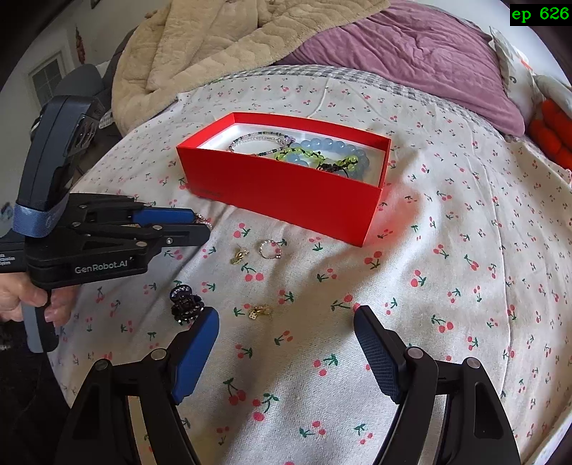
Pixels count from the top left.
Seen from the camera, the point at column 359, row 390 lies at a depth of 101 mm.
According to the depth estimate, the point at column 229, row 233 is 181 mm from the camera.
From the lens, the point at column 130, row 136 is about 389 mm away.
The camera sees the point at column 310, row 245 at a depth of 166 mm.
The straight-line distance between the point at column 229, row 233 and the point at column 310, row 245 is 68 mm.
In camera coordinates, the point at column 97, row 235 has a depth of 96 mm.
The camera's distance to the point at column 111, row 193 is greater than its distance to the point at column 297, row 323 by 96 mm.
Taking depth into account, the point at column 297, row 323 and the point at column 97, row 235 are 137 mm apart.
